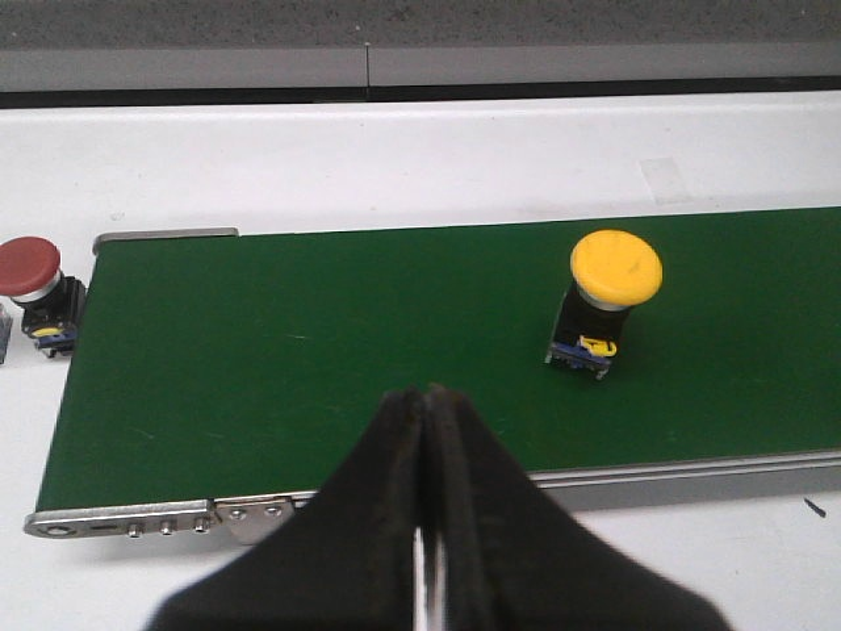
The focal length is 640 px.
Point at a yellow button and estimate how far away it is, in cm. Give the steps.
Pixel: (618, 268)
Edges: (572, 268), (661, 268)
Span in the image = 661 - 572 = 89 px
True span ≈ 3.8 cm
Distance = focal length * true span / span in the image = 640 * 3.8 / 89 = 27.3 cm
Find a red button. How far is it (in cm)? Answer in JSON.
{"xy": [30, 259], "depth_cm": 34.4}
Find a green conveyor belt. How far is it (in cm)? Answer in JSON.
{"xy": [238, 358], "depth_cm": 32.3}
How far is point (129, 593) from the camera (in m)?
0.323
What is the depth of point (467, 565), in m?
0.069
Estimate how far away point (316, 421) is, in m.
0.306
